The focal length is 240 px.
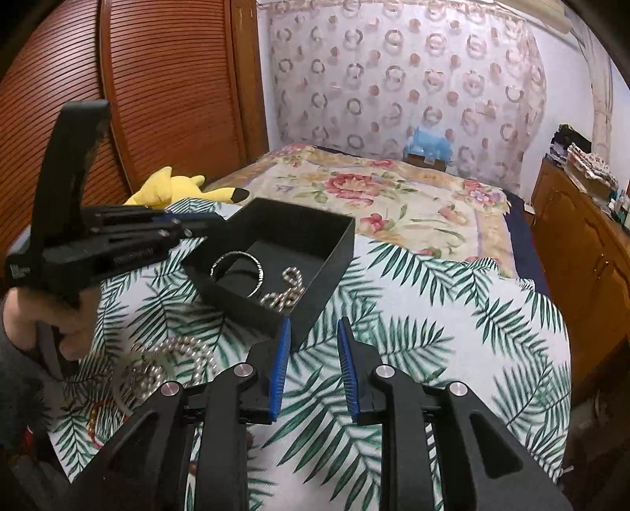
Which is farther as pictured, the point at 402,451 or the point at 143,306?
the point at 143,306

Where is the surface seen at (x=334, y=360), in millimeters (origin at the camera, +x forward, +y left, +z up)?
(192, -17, -80)

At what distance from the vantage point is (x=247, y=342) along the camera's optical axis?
0.685 ft

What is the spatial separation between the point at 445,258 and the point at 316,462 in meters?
0.670

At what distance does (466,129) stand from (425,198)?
1085mm

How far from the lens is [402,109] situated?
4.992 feet

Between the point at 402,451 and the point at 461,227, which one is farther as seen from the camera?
the point at 461,227

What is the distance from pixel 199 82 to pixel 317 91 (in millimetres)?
1220

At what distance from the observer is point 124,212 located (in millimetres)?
147

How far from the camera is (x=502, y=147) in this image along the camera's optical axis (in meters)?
1.260

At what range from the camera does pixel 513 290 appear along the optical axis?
0.220 metres

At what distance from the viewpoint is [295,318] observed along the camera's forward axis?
0.563 ft

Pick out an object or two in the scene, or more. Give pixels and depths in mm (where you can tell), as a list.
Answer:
- pearl strand [282, 294]
- open black box [326, 236]: 261 mm
- palm-leaf cloth [413, 315]: 217 mm
- silver bangle [236, 271]
- louvred wooden door [164, 79]
- yellow plush toy [173, 189]: 639 mm

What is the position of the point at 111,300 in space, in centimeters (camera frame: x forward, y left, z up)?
(24.9, 28.5, -5.0)

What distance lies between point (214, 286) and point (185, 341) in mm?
71

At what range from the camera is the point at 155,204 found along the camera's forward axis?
1.997ft

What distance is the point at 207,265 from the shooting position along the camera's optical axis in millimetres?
240

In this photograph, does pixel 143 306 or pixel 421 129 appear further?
pixel 421 129
